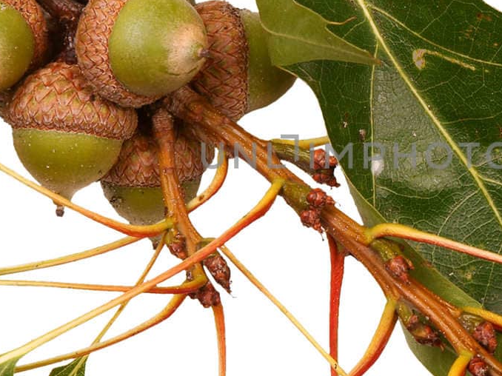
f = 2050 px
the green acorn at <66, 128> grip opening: 1.4 cm
